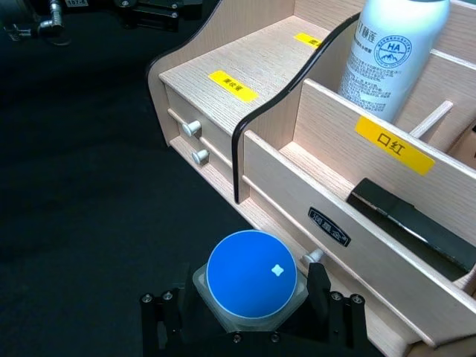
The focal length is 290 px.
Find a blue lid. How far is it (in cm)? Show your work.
Position in the image: (251, 274)
Edge pixels: (237, 232), (265, 316)
Apparent size = sqrt((265 - 237)^2 + (316 - 232)^2) = 89 px
True size ≈ 5.2 cm
Distance = focal length * true size / apparent size = 290 * 5.2 / 89 = 16.9 cm
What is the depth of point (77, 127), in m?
0.339
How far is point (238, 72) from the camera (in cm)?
25.3
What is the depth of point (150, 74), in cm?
24.9
